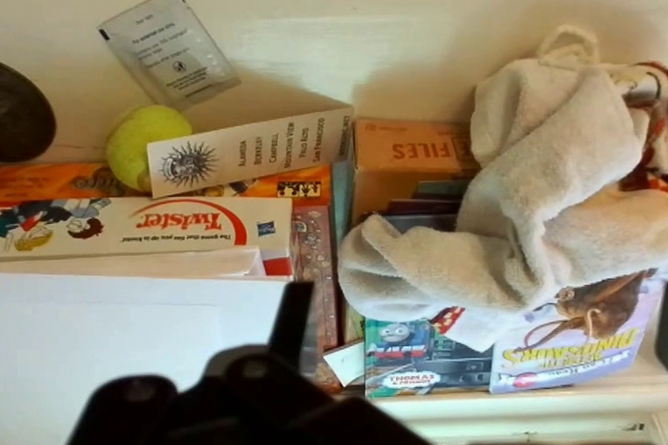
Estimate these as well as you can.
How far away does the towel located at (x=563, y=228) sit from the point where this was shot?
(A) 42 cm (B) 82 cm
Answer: A
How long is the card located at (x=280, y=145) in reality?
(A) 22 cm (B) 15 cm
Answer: B
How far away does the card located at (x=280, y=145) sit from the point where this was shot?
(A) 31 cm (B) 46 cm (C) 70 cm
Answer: B
